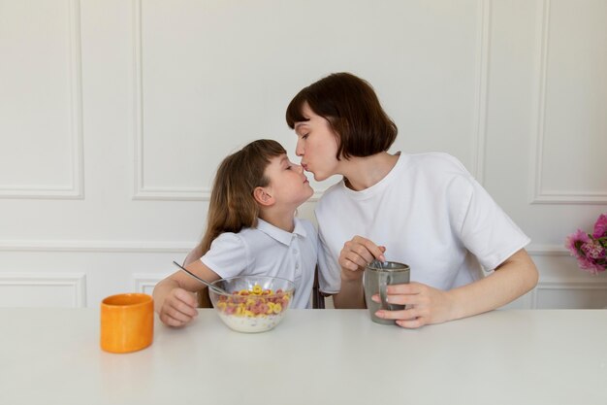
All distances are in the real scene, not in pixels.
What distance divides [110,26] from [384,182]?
135 cm

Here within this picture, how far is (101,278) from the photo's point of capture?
2.07 m

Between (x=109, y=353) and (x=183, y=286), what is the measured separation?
396 millimetres

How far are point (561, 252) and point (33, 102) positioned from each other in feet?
7.57

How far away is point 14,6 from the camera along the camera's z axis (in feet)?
6.41

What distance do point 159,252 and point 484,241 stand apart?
1.36 meters

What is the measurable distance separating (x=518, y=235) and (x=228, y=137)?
122cm

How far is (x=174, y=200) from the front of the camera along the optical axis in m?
2.03

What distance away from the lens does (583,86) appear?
2.02m

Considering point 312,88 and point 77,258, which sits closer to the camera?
point 312,88

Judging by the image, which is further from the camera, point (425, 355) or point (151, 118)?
point (151, 118)

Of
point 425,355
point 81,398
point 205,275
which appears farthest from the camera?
point 205,275

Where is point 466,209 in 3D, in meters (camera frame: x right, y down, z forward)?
(0.42, 0.02, 1.24)

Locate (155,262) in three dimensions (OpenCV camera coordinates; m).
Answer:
(-0.63, 0.26, 2.06)

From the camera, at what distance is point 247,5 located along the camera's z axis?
195 cm

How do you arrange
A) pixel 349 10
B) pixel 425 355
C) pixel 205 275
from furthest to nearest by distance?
pixel 349 10
pixel 205 275
pixel 425 355

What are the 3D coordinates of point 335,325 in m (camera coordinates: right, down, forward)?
(0.06, 0.24, 0.93)

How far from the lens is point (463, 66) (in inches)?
78.3

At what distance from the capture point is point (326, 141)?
1.34 metres

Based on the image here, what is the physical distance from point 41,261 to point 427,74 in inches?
70.8

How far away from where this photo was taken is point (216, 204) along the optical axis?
142 centimetres

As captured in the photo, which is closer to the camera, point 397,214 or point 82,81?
point 397,214

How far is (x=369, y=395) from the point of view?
650 millimetres
